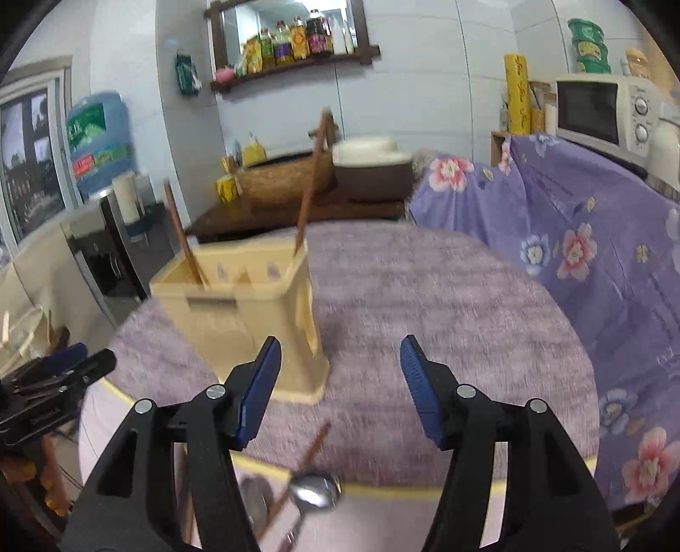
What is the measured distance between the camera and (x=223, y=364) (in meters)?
0.243

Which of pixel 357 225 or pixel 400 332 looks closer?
pixel 400 332

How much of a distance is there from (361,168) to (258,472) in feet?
2.233

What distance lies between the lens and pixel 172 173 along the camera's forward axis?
78.4cm

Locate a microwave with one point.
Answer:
(604, 111)

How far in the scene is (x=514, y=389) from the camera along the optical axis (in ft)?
0.698

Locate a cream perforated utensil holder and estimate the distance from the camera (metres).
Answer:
[251,319], 0.184 metres

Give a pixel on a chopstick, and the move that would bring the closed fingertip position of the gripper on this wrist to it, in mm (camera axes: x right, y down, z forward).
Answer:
[306,463], offset (-33, 139, 65)

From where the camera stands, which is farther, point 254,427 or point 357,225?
point 357,225

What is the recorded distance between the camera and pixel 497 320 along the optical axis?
301 mm

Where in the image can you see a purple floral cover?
(574, 255)

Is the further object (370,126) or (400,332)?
(370,126)

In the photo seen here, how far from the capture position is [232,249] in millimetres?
237

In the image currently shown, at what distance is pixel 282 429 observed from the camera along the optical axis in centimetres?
22.7

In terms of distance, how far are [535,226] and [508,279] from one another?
1.706 ft

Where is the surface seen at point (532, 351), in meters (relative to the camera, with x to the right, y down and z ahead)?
(0.233, 0.094, 0.244)

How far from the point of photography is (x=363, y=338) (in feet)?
1.057

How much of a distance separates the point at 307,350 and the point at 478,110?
4.049 ft

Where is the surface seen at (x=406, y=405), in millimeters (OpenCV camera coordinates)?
(67, 133, 234)

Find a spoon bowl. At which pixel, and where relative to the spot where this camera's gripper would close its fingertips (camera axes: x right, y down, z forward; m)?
(315, 488), offset (-0.022, 0.137, 0.028)

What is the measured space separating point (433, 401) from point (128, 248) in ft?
3.386

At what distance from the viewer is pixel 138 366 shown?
304mm
